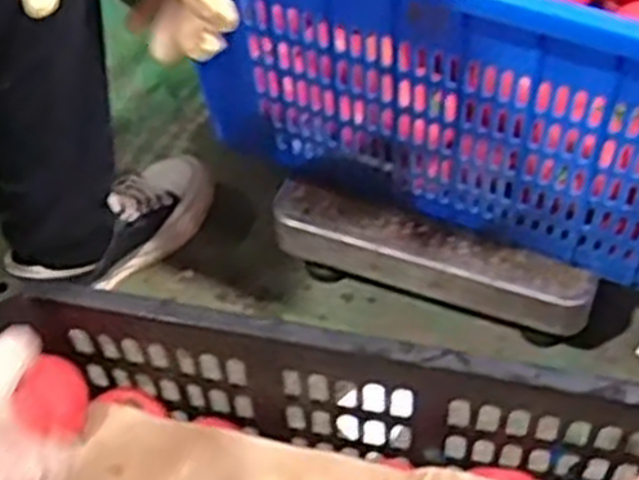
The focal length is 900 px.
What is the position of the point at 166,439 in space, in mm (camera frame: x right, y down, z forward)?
(-108, 140, 666)

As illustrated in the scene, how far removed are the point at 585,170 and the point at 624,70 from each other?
4.88 inches

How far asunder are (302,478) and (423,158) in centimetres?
30.3

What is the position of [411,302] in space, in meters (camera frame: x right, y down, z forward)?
(0.097, 0.064, 0.944)

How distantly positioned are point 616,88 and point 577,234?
18.3 cm

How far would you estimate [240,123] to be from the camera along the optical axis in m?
0.89

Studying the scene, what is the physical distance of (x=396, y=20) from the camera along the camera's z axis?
670 millimetres

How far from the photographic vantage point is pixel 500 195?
0.79 m

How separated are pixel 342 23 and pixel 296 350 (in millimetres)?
267

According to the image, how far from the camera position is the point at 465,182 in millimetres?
795

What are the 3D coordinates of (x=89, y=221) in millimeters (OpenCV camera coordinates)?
(-223, -20, 897)

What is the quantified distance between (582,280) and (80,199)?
1.548 feet

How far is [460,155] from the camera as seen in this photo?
771mm

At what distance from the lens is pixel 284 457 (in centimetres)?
64.9

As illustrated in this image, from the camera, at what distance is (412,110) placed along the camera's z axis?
0.75 m

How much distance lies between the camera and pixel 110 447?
0.66 meters

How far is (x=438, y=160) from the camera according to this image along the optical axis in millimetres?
790
